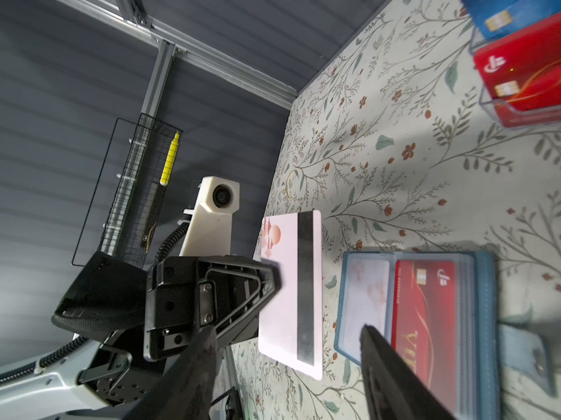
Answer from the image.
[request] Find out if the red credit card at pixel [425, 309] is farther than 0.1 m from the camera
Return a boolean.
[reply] True
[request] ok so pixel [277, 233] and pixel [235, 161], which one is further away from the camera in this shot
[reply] Pixel [235, 161].
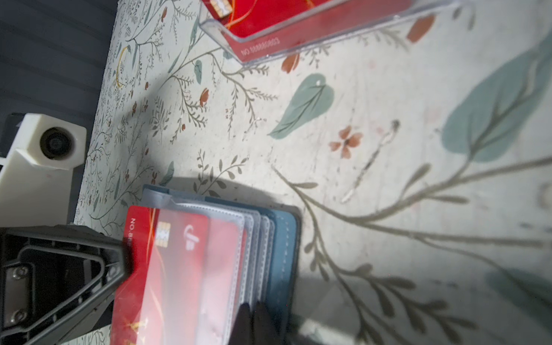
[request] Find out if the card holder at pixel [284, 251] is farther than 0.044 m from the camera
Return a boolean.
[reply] True
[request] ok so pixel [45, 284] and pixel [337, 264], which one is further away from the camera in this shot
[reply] Pixel [45, 284].
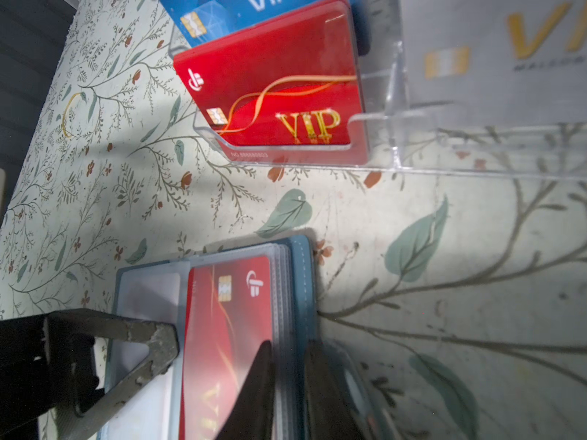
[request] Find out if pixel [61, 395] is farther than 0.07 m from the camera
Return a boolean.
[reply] True
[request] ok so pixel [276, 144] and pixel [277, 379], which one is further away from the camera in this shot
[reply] Pixel [276, 144].
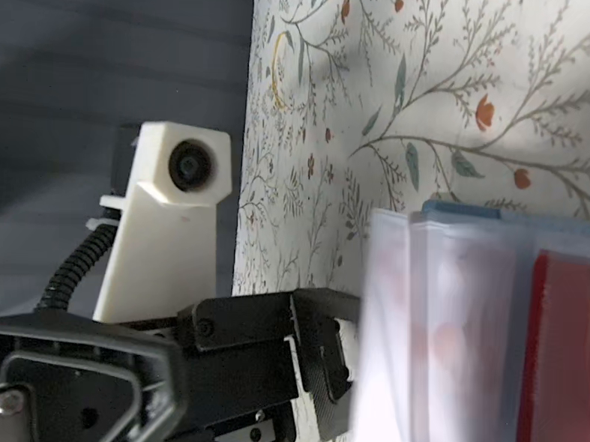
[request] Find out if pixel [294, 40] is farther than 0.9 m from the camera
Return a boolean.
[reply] False
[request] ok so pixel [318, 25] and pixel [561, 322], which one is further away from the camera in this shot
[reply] Pixel [318, 25].
